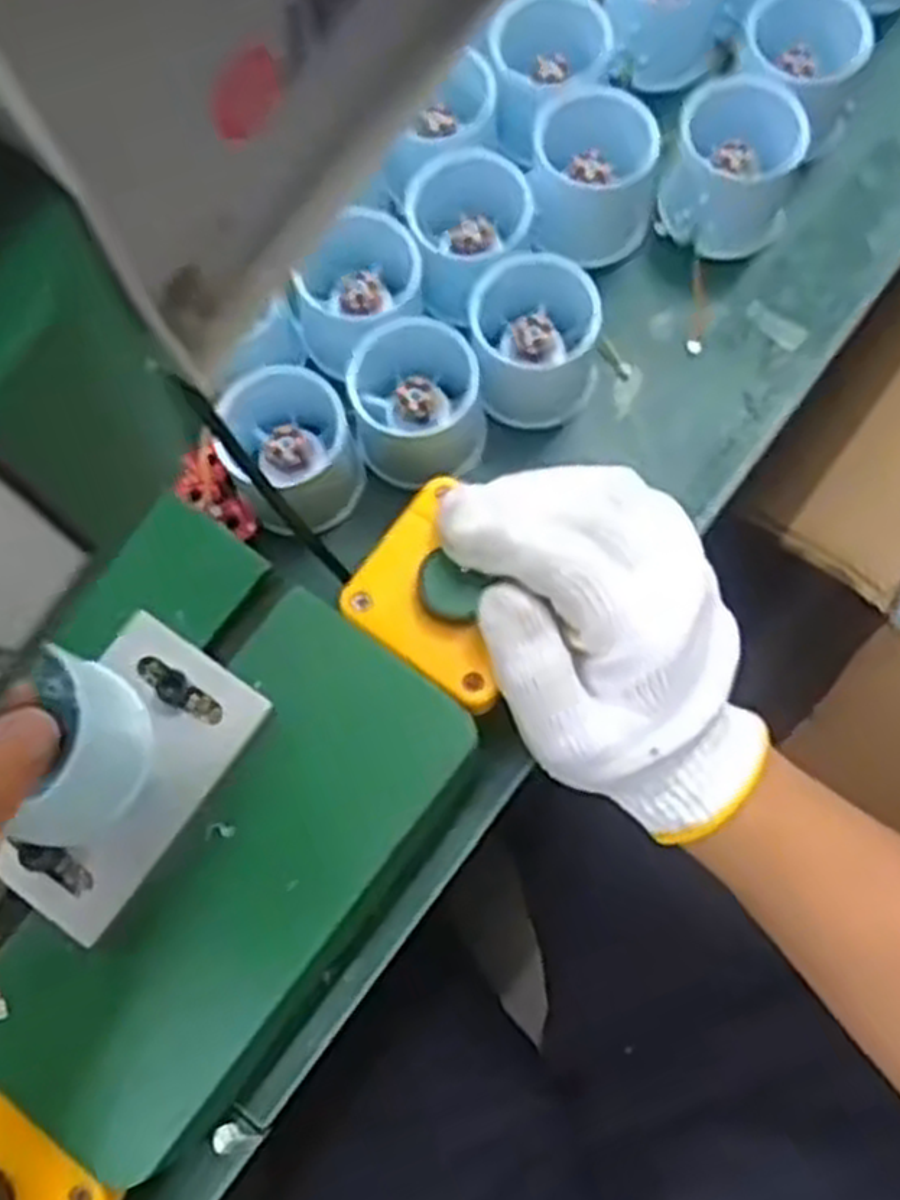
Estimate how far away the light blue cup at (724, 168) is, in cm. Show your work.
Endpoints: (764, 76), (702, 260)
Physical size ≈ 8.4 cm
Apparent size = √((764 − 702)² + (260 − 76)²) = 194 px
Focal length ≈ 1100 px
Distance from the camera = focal length × physical size ÷ apparent size = 1100 × 8.4 ÷ 194 = 47.6 cm
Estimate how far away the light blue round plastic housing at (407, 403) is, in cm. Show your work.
Endpoints: (413, 316), (413, 490)
Physical size ≈ 7.2 cm
Apparent size = 490 − 316 = 174 px
Distance from the camera = focal length × physical size ÷ apparent size = 1100 × 7.2 ÷ 174 = 45.5 cm
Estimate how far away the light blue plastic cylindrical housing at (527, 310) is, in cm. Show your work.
Endpoints: (532, 251), (532, 432)
Physical size ≈ 7.5 cm
Apparent size = 432 − 251 = 181 px
Distance from the camera = focal length × physical size ÷ apparent size = 1100 × 7.5 ÷ 181 = 45.6 cm
